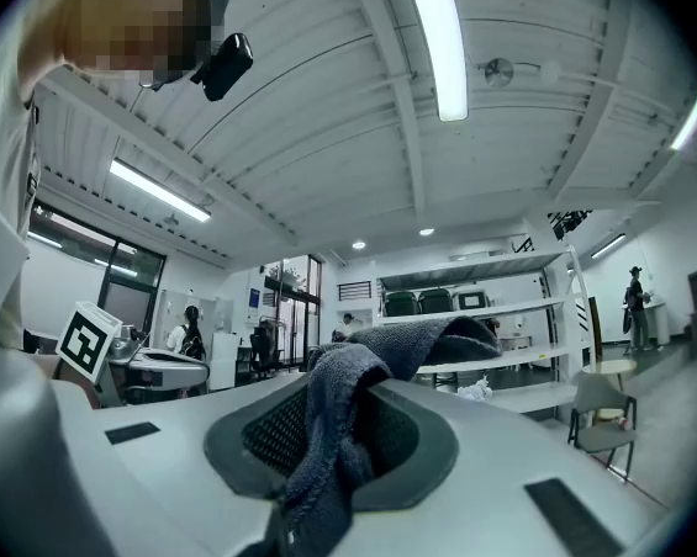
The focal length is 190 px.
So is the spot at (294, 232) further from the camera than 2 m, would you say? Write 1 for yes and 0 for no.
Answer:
1
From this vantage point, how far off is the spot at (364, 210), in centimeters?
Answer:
243.8 cm.
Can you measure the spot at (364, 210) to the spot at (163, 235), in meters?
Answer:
3.422 m.
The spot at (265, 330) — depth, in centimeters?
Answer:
351.3 cm.
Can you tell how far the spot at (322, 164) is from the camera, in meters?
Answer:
1.712 m.
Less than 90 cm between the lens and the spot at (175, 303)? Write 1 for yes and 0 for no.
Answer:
0
